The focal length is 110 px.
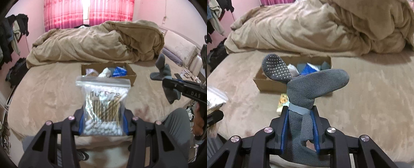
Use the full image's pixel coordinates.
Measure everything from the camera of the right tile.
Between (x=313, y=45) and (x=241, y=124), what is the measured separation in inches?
16.96

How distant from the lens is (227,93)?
0.39 meters

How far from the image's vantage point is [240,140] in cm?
6.0

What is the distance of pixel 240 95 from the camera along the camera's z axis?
376 millimetres

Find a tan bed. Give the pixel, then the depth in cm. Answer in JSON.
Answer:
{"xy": [373, 102], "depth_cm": 31.1}

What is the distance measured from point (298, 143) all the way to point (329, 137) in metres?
0.04

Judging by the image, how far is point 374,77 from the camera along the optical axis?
0.38 metres

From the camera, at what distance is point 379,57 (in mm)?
467

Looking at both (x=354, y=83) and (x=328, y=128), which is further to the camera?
(x=354, y=83)

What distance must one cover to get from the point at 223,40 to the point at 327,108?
2.03 meters

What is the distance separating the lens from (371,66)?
1.399 feet

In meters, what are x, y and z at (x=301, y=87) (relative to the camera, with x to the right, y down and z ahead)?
(-0.008, 0.003, 0.105)

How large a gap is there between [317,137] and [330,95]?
27.9 cm

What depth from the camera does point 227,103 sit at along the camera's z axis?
357 millimetres

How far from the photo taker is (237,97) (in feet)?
1.22

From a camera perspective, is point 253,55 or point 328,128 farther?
point 253,55

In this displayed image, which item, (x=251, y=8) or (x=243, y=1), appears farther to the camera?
(x=251, y=8)

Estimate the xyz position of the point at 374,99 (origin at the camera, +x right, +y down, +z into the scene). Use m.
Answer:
(0.206, 0.050, 0.318)
